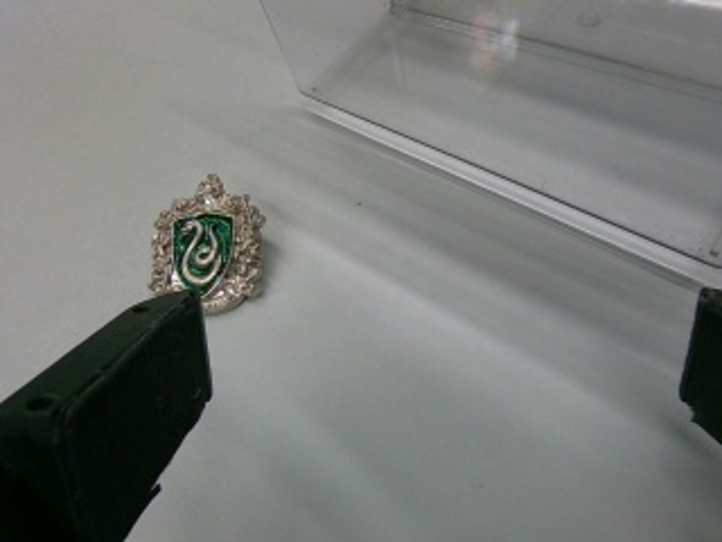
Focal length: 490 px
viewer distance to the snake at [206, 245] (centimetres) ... 14
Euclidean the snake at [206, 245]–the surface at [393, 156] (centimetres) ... 6
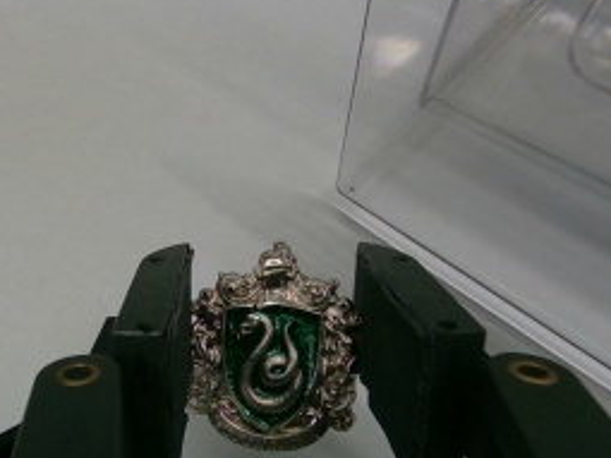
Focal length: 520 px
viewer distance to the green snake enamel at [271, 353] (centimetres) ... 8
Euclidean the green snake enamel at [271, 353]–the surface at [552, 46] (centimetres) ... 20
